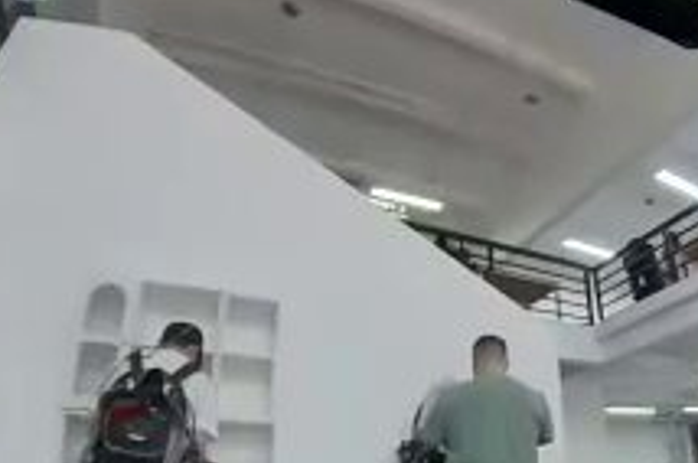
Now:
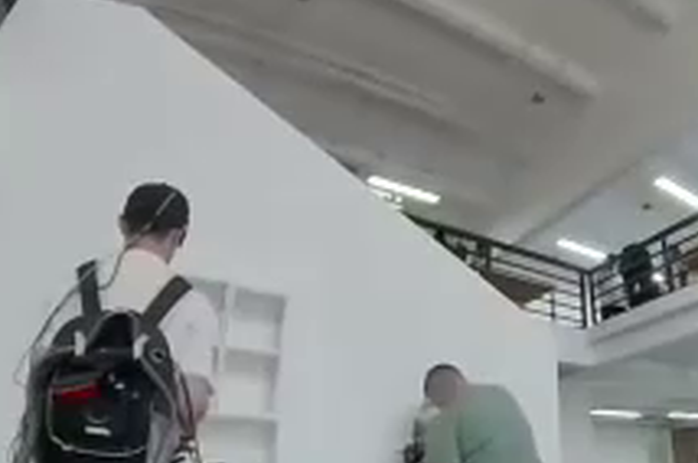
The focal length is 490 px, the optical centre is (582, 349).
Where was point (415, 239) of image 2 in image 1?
[417, 247]
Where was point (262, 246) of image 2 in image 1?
[263, 259]
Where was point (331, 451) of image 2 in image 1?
[329, 453]
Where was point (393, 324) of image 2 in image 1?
[394, 329]
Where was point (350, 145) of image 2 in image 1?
[349, 158]
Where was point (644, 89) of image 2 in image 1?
[637, 83]
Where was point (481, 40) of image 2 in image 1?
[471, 45]
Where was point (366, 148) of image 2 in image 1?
[365, 160]
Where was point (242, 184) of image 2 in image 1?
[243, 201]
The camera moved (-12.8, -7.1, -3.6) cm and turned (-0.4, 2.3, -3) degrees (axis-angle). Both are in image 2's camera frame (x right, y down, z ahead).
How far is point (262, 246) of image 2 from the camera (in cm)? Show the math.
In image 1: (263, 259)
Lens distortion: too large to triangulate
Depth by eye ≈ 220.6 cm
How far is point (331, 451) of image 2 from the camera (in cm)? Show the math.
In image 1: (329, 453)
Lens distortion: too large to triangulate
Depth by eye ≈ 223.8 cm
